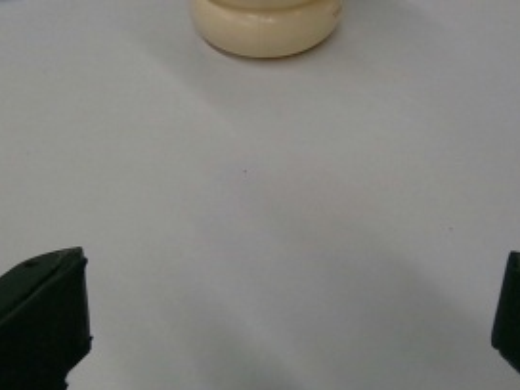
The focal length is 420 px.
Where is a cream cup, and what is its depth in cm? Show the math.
Pixel: (266, 25)
Edge pixels: (197, 29), (333, 29)
Span in the image = 333 - 197 = 136 px
True span ~ 8.6 cm
Depth = focal length * true span / span in the image = 420 * 8.6 / 136 = 26.6 cm
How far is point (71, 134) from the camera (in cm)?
23.8
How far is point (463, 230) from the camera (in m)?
0.192
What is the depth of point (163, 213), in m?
0.205
